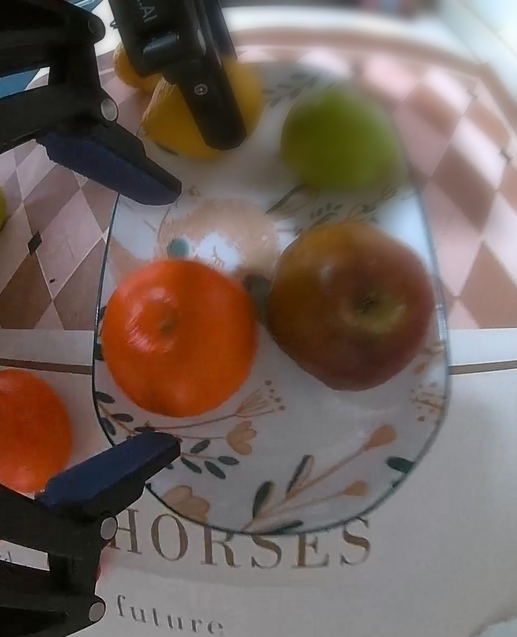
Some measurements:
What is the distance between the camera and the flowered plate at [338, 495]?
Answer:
The depth is 120 mm.
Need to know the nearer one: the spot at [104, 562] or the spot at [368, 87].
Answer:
I'd say the spot at [104, 562].
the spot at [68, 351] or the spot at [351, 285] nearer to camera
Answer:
Should be the spot at [351, 285].
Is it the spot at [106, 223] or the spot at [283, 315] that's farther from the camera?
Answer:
the spot at [106, 223]
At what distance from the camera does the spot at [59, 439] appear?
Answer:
The depth is 128 mm.
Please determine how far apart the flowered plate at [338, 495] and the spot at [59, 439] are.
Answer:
I get 130 mm.
